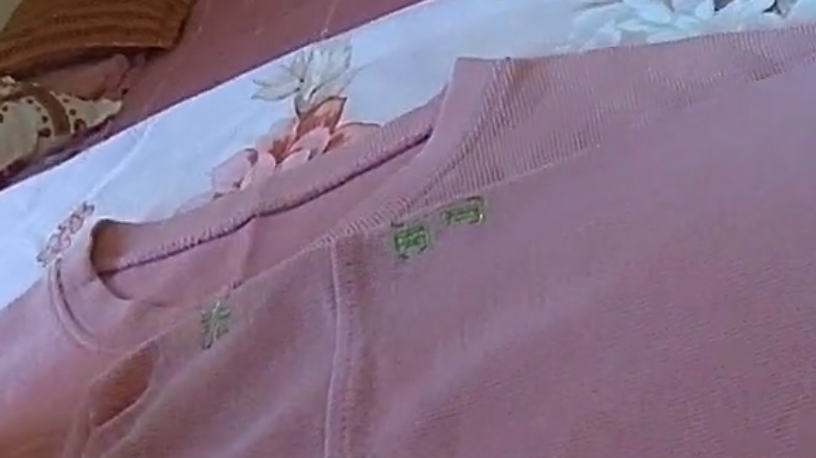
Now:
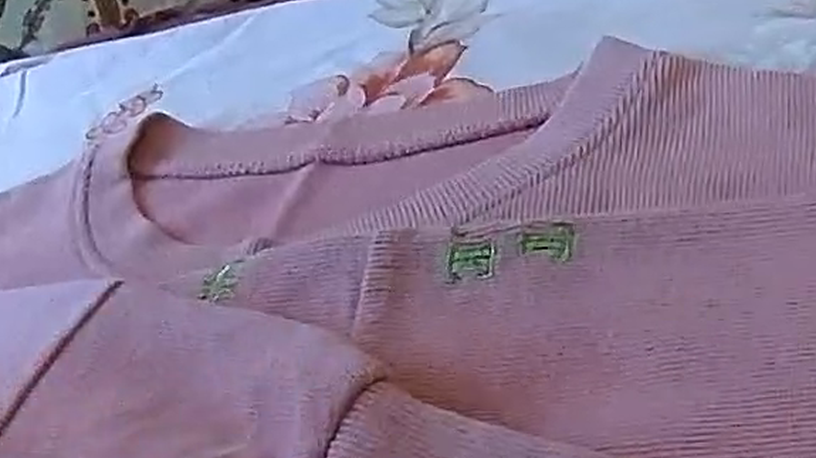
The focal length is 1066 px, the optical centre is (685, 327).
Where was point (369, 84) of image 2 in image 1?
[275, 149]
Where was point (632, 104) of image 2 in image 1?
[495, 102]
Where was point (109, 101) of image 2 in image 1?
[47, 226]
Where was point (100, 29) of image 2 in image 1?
out of view
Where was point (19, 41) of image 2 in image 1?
out of view
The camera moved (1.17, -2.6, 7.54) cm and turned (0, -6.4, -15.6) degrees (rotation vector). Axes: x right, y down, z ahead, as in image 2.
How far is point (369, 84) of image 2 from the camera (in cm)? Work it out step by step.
Same point in image 1: (275, 149)
Lens distortion: too large to triangulate
Depth ≈ 33.5 cm
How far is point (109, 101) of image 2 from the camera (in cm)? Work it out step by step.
Same point in image 1: (47, 226)
Lens distortion: too large to triangulate
Depth ≈ 38.1 cm
